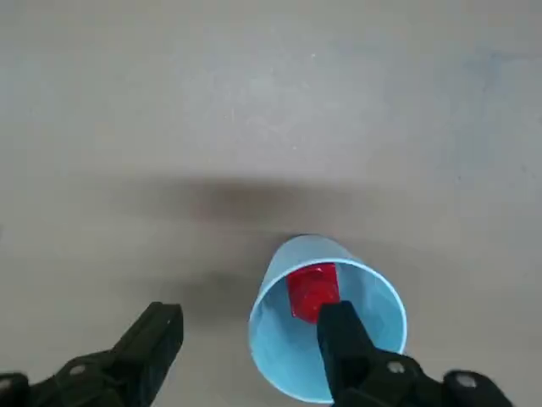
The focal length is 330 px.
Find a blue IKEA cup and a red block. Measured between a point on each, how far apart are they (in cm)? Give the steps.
Blue IKEA cup: at (295, 358), depth ≈ 18.5 cm
Red block: at (311, 291), depth ≈ 18.4 cm
Difference in the image plane ≈ 3.9 cm
Depth difference = 18.5 - 18.4 = 0.1 cm
Total distance = sqrt(difference in the image plane^2 + depth difference^2) = sqrt(3.9^2 + 0.1^2) = 3.9 cm
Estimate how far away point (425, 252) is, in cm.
23.7
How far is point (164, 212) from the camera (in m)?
0.227
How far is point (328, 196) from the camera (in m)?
0.228
